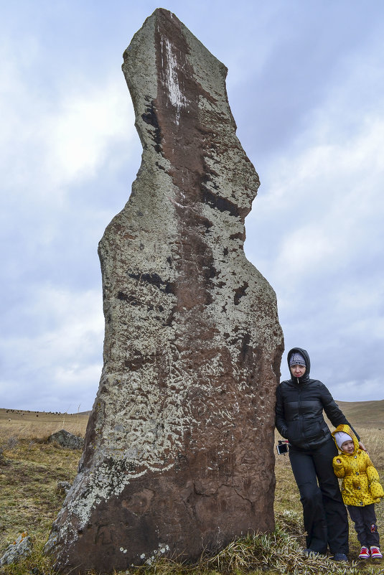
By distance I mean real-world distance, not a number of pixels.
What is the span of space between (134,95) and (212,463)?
4097 millimetres

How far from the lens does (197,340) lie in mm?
4215

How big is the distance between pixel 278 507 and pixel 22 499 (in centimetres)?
327

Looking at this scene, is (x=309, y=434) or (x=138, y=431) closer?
(x=138, y=431)

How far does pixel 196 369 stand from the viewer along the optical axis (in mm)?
4086

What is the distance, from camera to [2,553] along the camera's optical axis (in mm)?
3693

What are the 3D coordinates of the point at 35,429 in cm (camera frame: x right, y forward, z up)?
(-456, 1271, -414)

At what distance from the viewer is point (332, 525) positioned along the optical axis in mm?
4262

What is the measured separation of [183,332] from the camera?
417 centimetres

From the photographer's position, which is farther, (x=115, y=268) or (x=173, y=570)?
(x=115, y=268)

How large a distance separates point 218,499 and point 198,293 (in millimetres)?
1906

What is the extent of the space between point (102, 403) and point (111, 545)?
3.45ft

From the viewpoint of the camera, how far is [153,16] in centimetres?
568

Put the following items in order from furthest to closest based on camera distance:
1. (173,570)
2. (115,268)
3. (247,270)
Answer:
(247,270) > (115,268) > (173,570)

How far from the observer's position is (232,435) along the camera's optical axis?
4.09m

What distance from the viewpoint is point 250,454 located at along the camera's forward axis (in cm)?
414

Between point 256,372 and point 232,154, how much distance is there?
271cm

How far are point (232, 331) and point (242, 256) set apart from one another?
941mm

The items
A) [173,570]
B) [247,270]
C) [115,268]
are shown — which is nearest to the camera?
[173,570]

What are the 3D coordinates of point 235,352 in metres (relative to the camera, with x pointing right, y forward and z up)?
(0.43, 4.38, -0.65)

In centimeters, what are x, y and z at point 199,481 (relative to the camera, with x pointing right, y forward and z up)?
(7, 380, -169)

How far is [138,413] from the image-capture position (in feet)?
12.2
